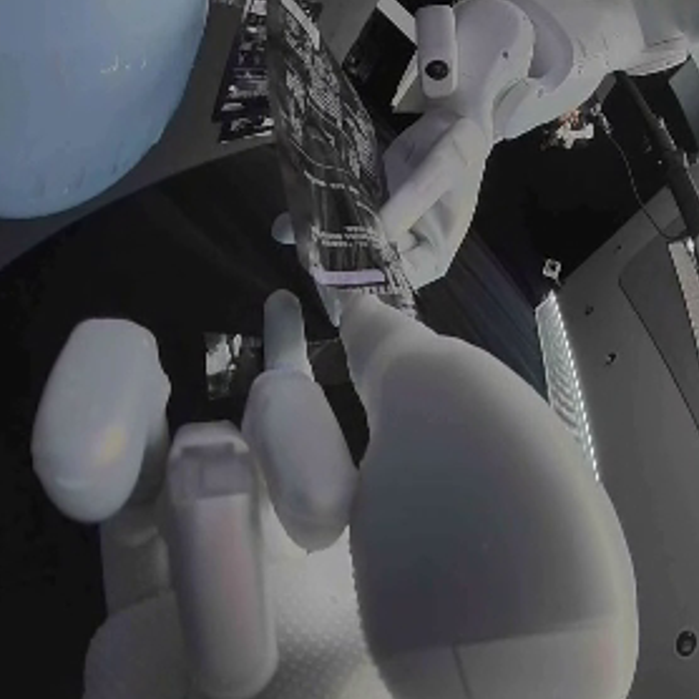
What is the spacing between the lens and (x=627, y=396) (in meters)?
1.421

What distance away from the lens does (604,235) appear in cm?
236.3

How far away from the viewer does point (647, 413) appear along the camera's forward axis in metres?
1.253

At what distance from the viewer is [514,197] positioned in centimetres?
254.5

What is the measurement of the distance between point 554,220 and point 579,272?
0.423 m

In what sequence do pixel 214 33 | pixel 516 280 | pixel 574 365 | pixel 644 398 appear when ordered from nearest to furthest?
pixel 214 33 < pixel 644 398 < pixel 574 365 < pixel 516 280

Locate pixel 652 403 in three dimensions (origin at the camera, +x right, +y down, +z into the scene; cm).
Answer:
(149.9, 17.8, 125.2)

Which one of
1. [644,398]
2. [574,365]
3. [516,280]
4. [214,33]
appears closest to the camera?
[214,33]

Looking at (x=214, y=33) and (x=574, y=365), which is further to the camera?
(x=574, y=365)

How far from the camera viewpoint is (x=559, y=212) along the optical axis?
245.4 cm

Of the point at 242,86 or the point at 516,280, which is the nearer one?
the point at 242,86

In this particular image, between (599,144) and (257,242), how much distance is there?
109.16 inches

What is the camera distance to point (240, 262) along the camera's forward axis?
0.924 metres

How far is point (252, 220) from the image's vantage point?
3.435 feet

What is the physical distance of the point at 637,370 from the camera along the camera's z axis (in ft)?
4.731

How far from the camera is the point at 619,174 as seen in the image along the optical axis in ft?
7.077

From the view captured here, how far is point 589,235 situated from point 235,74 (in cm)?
302.3

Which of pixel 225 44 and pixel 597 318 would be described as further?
pixel 597 318

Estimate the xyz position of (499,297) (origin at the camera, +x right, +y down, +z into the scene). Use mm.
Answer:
(1043, -304, 2214)

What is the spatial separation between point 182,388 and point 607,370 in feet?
6.993

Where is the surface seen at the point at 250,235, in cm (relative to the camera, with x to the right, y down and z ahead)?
(-30.7, -28.7, 100.6)

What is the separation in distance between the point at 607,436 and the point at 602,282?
1.208 m

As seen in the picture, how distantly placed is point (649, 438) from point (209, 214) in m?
1.943
